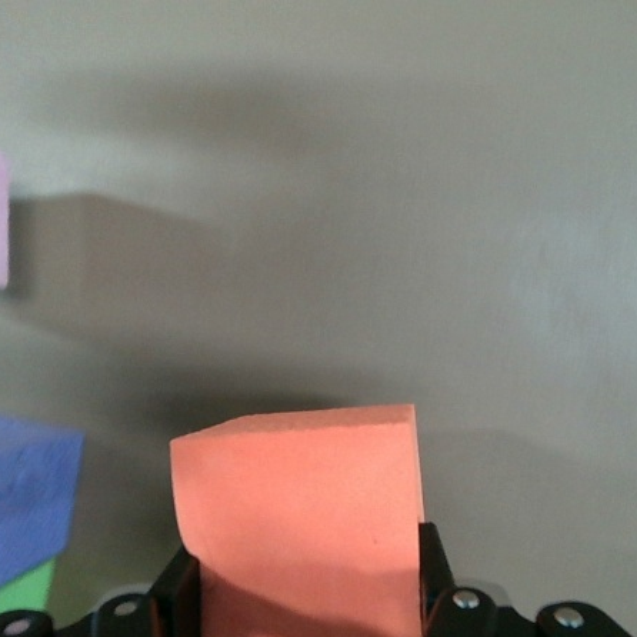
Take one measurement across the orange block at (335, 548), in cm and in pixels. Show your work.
Real span ≈ 5.1 cm
Opposite edges: (201, 558), (417, 543)
Span in the image = √((417 - 201)² + (558 - 543)²) = 217 px
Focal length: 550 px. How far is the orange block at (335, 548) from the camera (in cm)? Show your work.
Distance = focal length · real span / span in the image = 550 · 5.1 / 217 = 12.9 cm
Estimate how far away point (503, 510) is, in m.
0.24
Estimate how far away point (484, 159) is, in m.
0.24
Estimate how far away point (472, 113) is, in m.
0.24
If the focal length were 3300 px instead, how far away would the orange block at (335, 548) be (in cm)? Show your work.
Distance = focal length · real span / span in the image = 3300 · 5.1 / 217 = 77.6 cm
